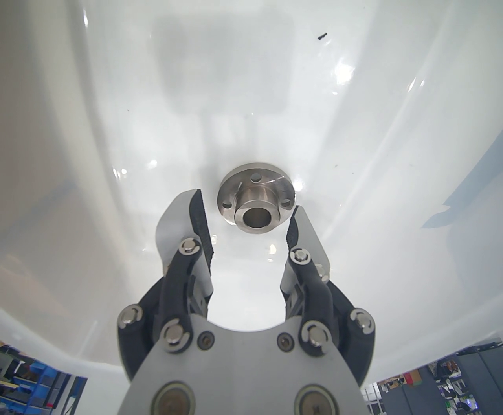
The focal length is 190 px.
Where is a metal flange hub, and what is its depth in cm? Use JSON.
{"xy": [255, 202], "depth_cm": 11.9}
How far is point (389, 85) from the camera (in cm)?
9.6
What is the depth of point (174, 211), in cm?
10.6
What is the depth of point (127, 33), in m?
0.08
